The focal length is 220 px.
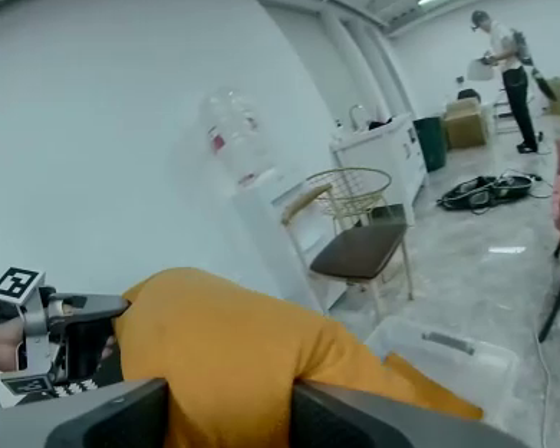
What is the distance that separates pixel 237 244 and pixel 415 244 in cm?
127.4

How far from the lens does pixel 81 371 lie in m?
0.156

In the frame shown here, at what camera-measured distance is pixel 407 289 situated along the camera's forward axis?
1.179 meters

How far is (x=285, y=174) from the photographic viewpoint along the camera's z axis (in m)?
1.133

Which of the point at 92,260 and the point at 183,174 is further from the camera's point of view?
the point at 183,174

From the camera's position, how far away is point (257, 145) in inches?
43.47

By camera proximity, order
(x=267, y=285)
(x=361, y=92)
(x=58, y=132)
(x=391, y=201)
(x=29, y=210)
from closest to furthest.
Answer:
1. (x=29, y=210)
2. (x=58, y=132)
3. (x=267, y=285)
4. (x=391, y=201)
5. (x=361, y=92)

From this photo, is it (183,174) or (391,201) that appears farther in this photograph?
(391,201)

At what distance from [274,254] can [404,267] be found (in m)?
0.854

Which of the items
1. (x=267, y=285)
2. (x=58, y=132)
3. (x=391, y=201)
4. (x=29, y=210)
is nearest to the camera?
(x=29, y=210)

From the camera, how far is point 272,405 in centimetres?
8.4

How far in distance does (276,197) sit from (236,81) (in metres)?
0.956

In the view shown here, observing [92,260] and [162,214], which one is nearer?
[92,260]

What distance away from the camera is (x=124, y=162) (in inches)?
35.11

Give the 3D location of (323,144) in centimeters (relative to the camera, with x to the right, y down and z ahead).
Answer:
(38.1, -67.9, 190.7)

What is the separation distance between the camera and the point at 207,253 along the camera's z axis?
111.1cm

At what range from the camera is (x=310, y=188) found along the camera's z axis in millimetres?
1238

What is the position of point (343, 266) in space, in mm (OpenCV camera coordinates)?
(266, 166, 894)

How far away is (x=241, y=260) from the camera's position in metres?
1.243

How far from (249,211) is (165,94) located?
83.1cm

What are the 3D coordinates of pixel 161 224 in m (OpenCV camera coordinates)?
(-0.575, -0.014, 0.971)

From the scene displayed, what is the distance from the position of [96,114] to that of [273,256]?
1.219 m

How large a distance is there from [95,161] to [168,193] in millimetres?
394
